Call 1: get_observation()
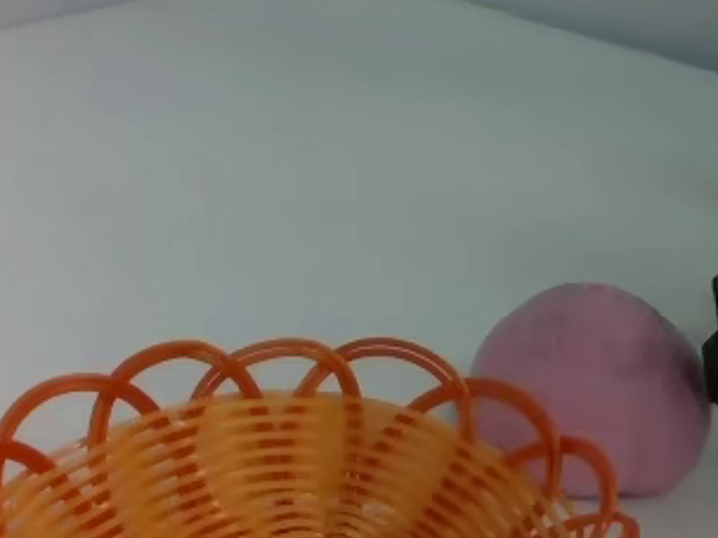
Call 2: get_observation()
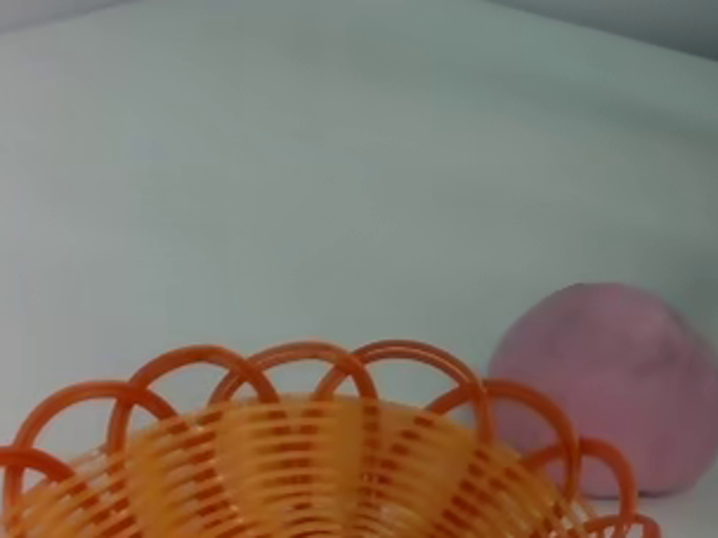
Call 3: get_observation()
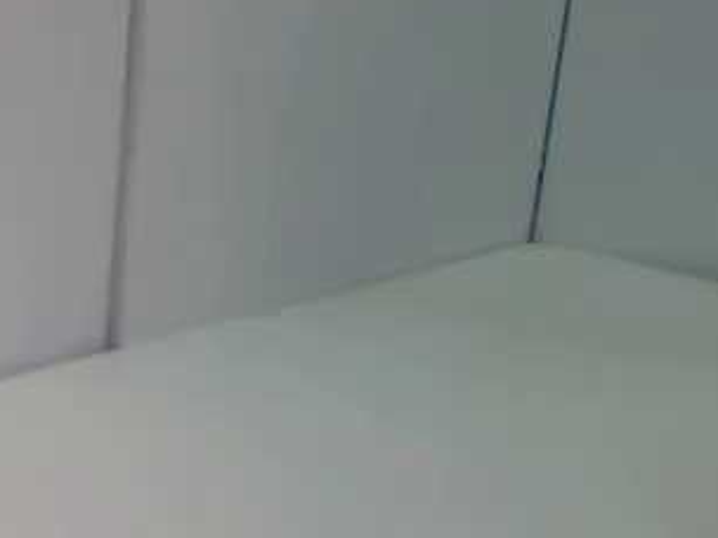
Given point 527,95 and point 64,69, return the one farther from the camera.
point 527,95
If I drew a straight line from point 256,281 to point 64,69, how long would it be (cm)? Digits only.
16.5
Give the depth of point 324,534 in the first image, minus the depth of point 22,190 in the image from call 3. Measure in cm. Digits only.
-23.9
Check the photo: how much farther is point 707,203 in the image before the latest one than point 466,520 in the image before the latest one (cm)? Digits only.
25.8
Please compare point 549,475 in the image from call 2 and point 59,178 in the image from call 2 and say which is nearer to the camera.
point 549,475 in the image from call 2
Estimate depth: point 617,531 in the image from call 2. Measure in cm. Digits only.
28.7
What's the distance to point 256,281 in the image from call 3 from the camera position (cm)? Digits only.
68.9
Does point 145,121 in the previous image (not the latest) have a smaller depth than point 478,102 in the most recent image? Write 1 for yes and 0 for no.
1
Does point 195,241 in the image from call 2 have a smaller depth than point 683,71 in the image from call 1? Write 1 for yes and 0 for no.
1
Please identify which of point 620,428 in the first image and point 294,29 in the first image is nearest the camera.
point 620,428 in the first image
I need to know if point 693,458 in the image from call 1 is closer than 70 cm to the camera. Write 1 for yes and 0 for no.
1
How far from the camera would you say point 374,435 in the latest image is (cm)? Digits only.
55.5
